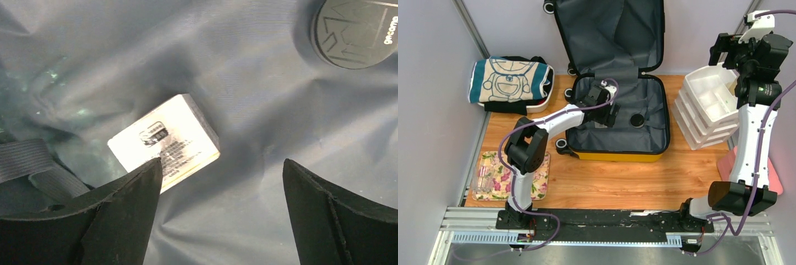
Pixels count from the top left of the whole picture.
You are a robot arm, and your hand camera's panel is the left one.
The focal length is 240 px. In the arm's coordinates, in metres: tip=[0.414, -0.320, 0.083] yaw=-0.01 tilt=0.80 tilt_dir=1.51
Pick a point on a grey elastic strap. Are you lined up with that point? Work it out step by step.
Grey elastic strap: pixel (13, 160)
Where the gripper would land if lowered vertically: (218, 149)
Offset right in the image ≈ -0.129 m
Offset up in the image ≈ -0.001 m
Image right, in the arm's axes = (cos(yaw), sin(yaw)) = (cos(-0.01), sin(-0.01)) = (1.000, -0.010)
Image up, in the arm's axes = (-sin(yaw), cos(yaw)) = (0.010, 1.000)
Move = offset right × image right + offset up × image up = -0.129 × (1.000, -0.010) + (-0.001) × (0.010, 1.000) = (-0.129, 0.000) m
Goal = tip + move = (0.414, -0.320) + (-0.129, 0.000) = (0.285, -0.320) m
Distance to move = √((-0.129)² + 0.000²) = 0.129 m
Lined up (within 0.02 m)? 0.129 ≥ 0.02, so no
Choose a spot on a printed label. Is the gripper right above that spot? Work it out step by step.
Printed label: pixel (155, 134)
Where the gripper would land if lowered vertically: (218, 149)
Offset right in the image ≈ -0.042 m
Offset up in the image ≈ 0.017 m
Image right, in the arm's axes = (cos(yaw), sin(yaw)) = (cos(-0.01), sin(-0.01)) = (1.000, -0.010)
Image up, in the arm's axes = (-sin(yaw), cos(yaw)) = (0.010, 1.000)
Move = offset right × image right + offset up × image up = -0.042 × (1.000, -0.010) + 0.017 × (0.010, 1.000) = (-0.042, 0.017) m
Goal = tip + move = (0.414, -0.320) + (-0.042, 0.017) = (0.372, -0.303) m
Distance to move = √((-0.042)² + 0.017²) = 0.045 m
Lined up (within 0.02 m)? 0.045 ≥ 0.02, so no
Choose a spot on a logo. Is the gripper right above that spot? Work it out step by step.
Logo: pixel (392, 30)
Where the gripper would land if lowered vertically: (218, 149)
Offset right in the image ≈ 0.119 m
Offset up in the image ≈ 0.091 m
Image right, in the arm's axes = (cos(yaw), sin(yaw)) = (cos(-0.01), sin(-0.01)) = (1.000, -0.010)
Image up, in the arm's axes = (-sin(yaw), cos(yaw)) = (0.010, 1.000)
Move = offset right × image right + offset up × image up = 0.119 × (1.000, -0.010) + 0.091 × (0.010, 1.000) = (0.120, 0.090) m
Goal = tip + move = (0.414, -0.320) + (0.120, 0.090) = (0.534, -0.230) m
Distance to move = √(0.120² + 0.090²) = 0.150 m
Lined up (within 0.02 m)? 0.150 ≥ 0.02, so no
